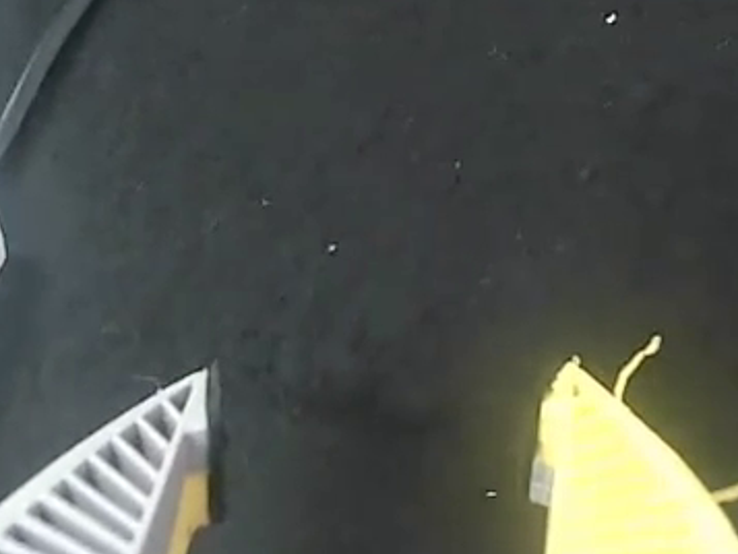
the surface at (259, 418) depth value (millimetres) ... 170
viewer distance to the surface at (385, 273) (millimetres) ... 183
closest between the surface at (693, 466) and the surface at (149, 542) ... surface at (149, 542)
camera-nearest of the surface at (625, 499) and the surface at (247, 342) ... surface at (625, 499)
